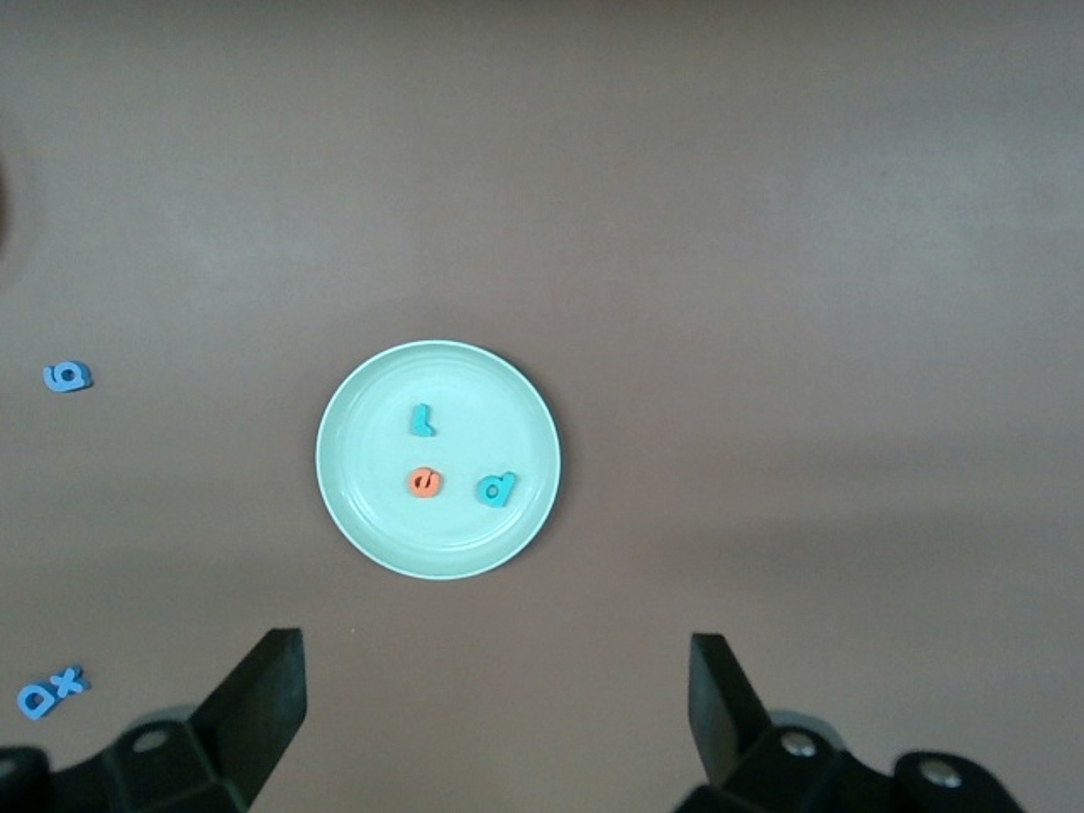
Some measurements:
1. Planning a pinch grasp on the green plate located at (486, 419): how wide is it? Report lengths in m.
~0.199 meters.
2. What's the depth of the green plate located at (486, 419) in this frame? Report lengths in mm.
~548 millimeters.
